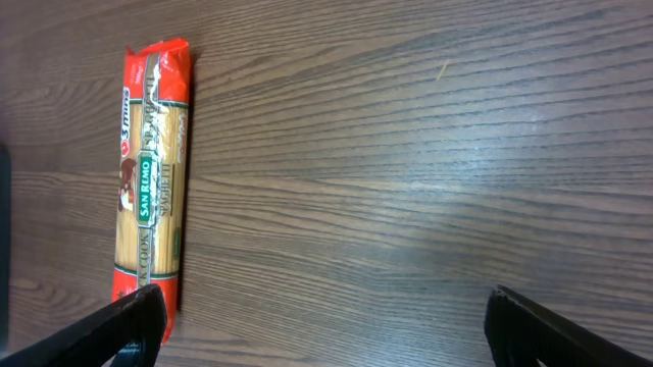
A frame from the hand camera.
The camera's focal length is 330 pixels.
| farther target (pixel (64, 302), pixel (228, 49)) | pixel (64, 302) |
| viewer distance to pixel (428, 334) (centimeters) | 26 |
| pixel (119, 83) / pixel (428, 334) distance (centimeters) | 44 |
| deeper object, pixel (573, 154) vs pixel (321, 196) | pixel (321, 196) |
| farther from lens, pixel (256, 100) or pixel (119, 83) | pixel (119, 83) |
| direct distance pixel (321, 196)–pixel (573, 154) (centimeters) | 19 |
